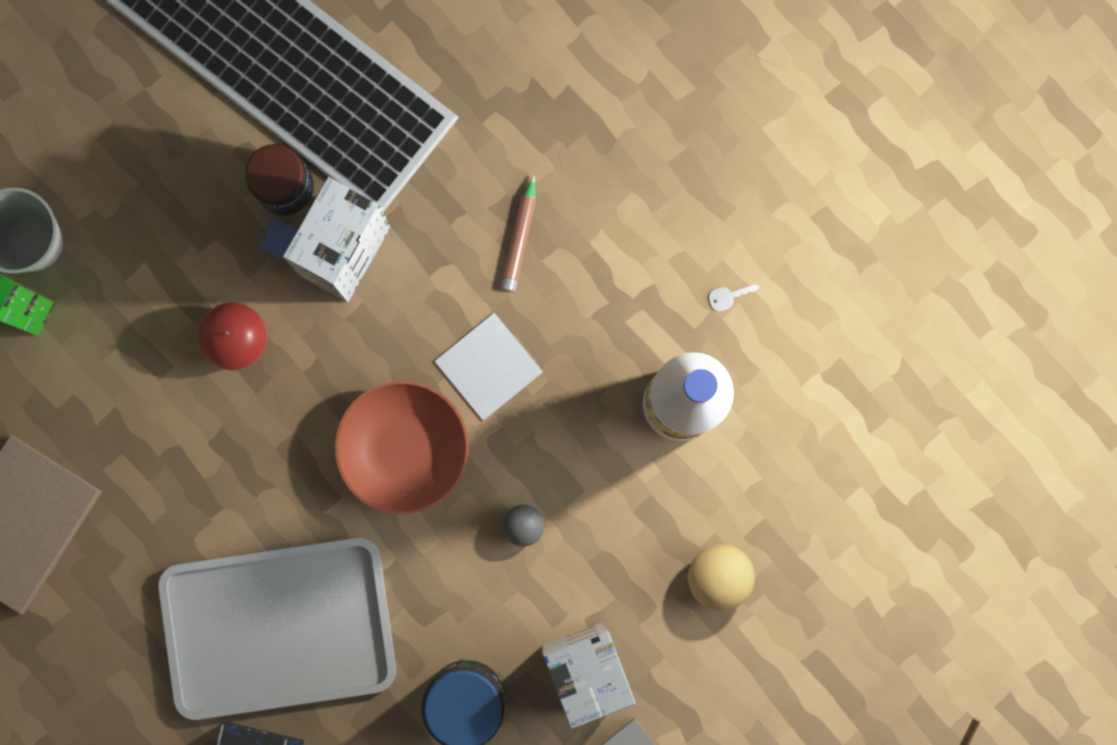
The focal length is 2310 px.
- More than 1 m between the camera and the key near <727, 297>?
A) No
B) Yes
- B) Yes
- The box near <36, 518> — depth?
A) 4.4 m
B) 2.3 m
C) 8.4 m
D) 16.1 m
- B) 2.3 m
- By how much does the camera's distance to the surface at <1016, 60> exceed its distance to the bottle near <688, 397>?
A) 0.2 m
B) 0.5 m
C) 0.3 m
- C) 0.3 m
- Need depth of the jar near <464, 704> from the camera.
A) 2.2 m
B) 7.9 m
C) 15.2 m
D) 4.2 m
- A) 2.2 m
- what is distance between the bottle near <688, 397> and the box near <36, 518>
A) 5.2 m
B) 1.4 m
C) 2.7 m
D) 0.7 m
- D) 0.7 m
- distance the surface at <1016, 60> and the key near <727, 297>
A) 0.4 m
B) 1.0 m
C) 0.6 m
- A) 0.4 m
